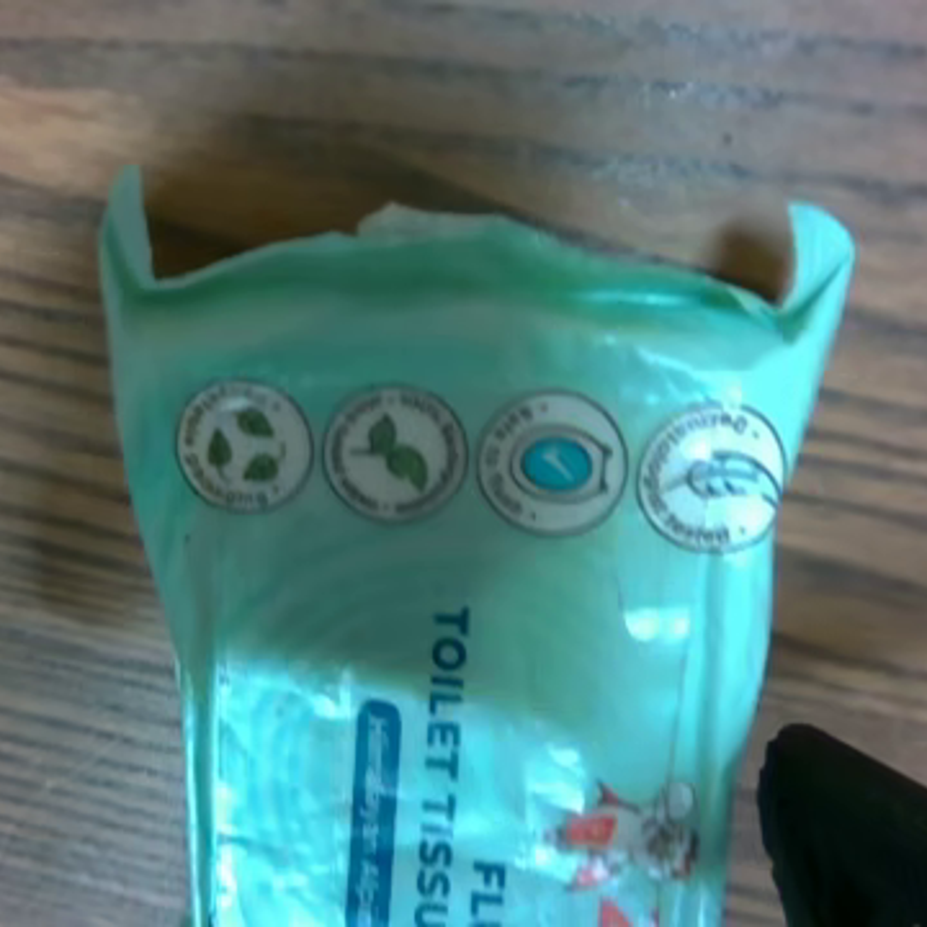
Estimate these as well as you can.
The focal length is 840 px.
L/R offset from the gripper to the packet seen at <464, 415>: right by 1.0 cm
forward distance from fingertips along the gripper's axis to the packet seen at <464, 415>: 0.6 cm
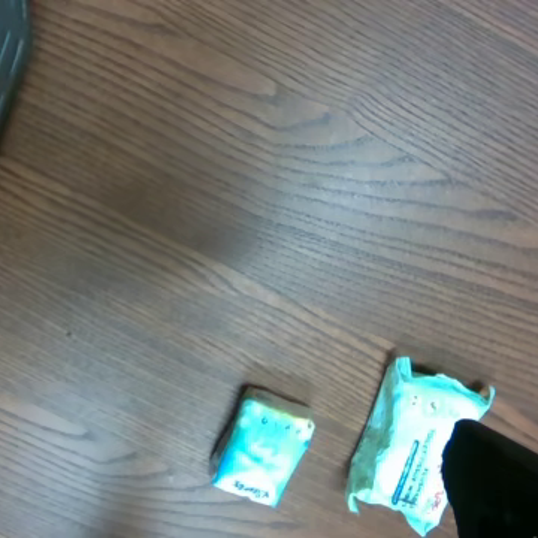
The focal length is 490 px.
L/R offset from the gripper to the crinkled bag seen at <423, 402>: right by 14.7 cm
forward distance from fingertips along the gripper's axis to the small teal packet seen at <266, 438>: 18.1 cm
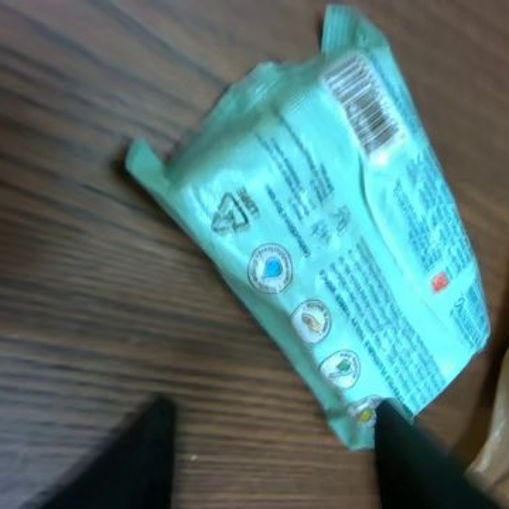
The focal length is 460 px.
L/R offset from the gripper to the packet seen at <304, 190>: right by 0.5 cm
forward distance from fingertips along the gripper's axis to the packet seen at <304, 190>: 4.0 cm
